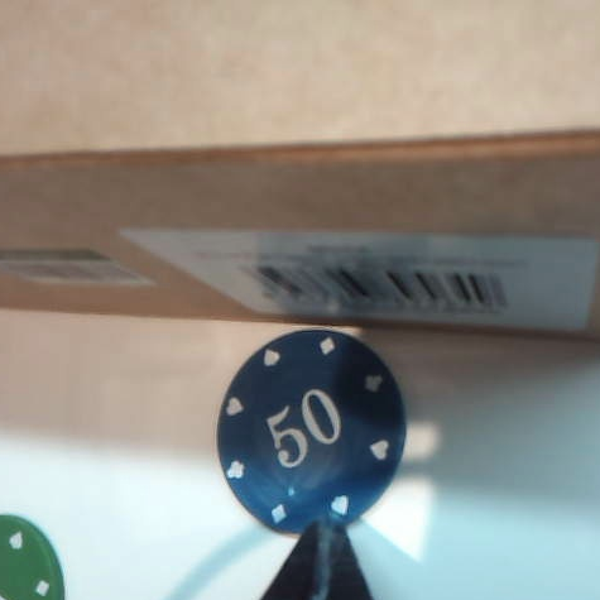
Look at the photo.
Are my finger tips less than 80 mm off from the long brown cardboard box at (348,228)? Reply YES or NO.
YES

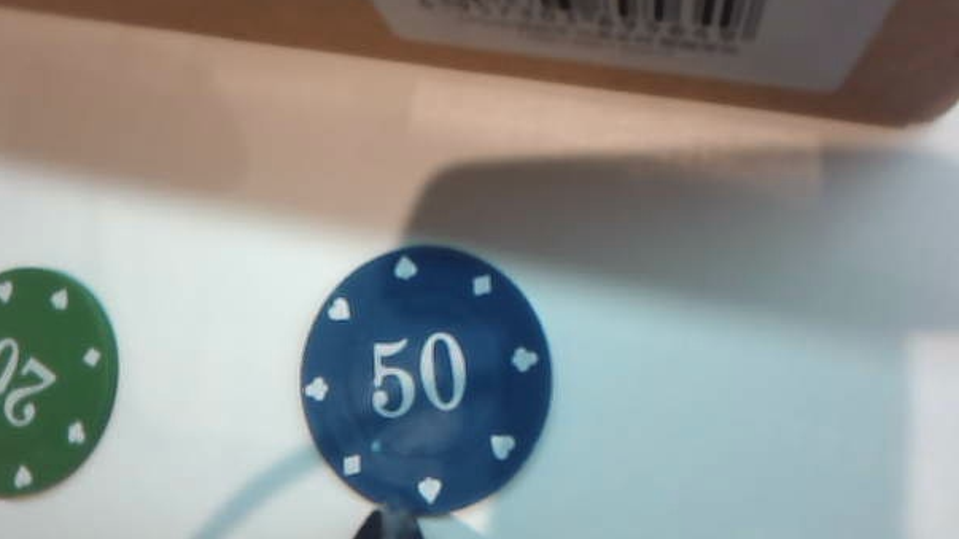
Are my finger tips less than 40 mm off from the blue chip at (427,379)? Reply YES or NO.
YES

